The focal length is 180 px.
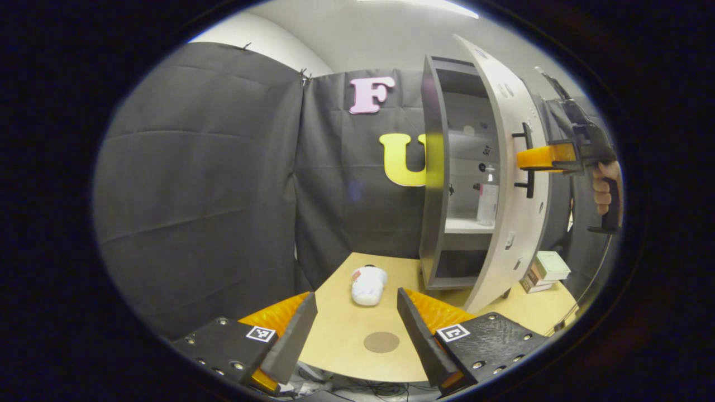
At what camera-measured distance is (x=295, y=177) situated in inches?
39.06

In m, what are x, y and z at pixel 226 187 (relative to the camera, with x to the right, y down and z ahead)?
(-0.575, -0.082, 0.634)

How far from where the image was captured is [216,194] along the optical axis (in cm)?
59.4

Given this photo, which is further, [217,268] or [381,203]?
[381,203]

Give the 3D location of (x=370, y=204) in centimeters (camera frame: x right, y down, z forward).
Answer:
(7.3, 0.2, 94.7)

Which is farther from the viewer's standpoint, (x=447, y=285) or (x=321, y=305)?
(x=321, y=305)

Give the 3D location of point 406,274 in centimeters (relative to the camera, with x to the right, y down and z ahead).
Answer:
(24.0, 38.2, 76.2)

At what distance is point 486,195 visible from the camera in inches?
17.35

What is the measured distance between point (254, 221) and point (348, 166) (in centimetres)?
59.5

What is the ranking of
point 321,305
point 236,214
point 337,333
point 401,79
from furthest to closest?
1. point 401,79
2. point 236,214
3. point 321,305
4. point 337,333

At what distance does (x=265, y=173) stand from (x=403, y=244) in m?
0.855

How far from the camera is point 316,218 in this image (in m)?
1.002

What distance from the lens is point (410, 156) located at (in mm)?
869

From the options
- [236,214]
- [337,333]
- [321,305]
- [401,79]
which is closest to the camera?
[337,333]

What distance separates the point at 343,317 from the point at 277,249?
22.15 inches

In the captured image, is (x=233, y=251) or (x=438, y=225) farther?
(x=233, y=251)

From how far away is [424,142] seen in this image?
83.6cm

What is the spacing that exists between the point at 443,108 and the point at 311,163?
0.782m

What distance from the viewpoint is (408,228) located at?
91.7cm

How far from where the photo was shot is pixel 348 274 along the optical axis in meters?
0.780

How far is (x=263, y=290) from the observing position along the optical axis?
2.515 ft

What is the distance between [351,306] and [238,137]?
0.951 meters

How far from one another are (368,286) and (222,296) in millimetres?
716
